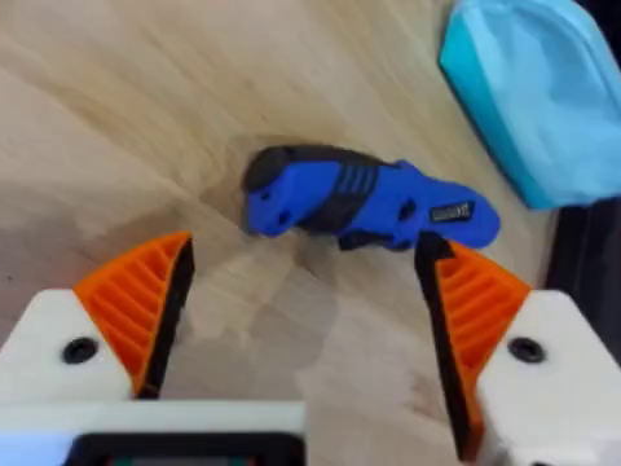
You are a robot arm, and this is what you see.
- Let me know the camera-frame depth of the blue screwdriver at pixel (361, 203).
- 241 millimeters.
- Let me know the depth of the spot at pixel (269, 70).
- 246 millimeters.
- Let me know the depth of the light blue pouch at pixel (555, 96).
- 357 millimeters.
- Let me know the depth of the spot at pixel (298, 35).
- 259 millimeters.
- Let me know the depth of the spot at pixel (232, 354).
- 234 millimeters.
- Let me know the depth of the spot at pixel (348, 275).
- 291 millimeters.
